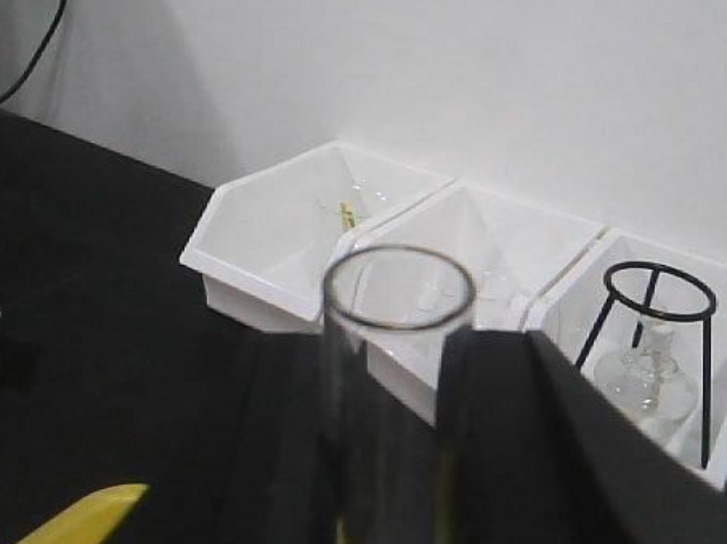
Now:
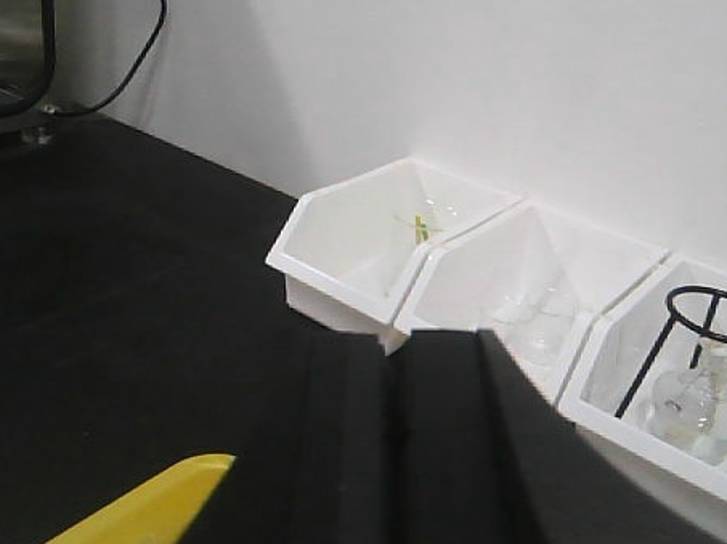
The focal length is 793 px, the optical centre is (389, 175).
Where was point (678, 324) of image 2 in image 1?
[617, 303]
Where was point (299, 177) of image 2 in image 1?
[217, 167]
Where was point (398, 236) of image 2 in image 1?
[324, 225]
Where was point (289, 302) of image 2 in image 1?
[209, 303]
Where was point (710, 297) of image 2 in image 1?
[649, 272]
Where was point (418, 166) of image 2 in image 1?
[343, 150]
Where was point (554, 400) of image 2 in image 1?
hidden
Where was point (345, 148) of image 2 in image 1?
[267, 135]
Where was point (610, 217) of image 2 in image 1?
[545, 194]
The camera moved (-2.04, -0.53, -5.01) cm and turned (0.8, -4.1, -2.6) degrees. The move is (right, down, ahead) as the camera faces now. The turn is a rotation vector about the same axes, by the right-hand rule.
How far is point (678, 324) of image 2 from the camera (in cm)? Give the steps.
Match in image 1: (617, 303)
Lens distortion: small
Without the rotation = (617, 303) rotated by (-0.8, 4.1, 2.6) degrees = (674, 329)
Shift in y = 329 − 324 = 5 px, too small to triangulate
Depth ≈ 62.7 cm
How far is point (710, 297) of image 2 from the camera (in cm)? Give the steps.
Match in image 1: (649, 272)
Lens distortion: small
Without the rotation = (649, 272) rotated by (-0.8, 4.1, 2.6) degrees = (709, 299)
Shift in y = 299 − 297 = 2 px, too small to triangulate
Depth ≈ 66.3 cm
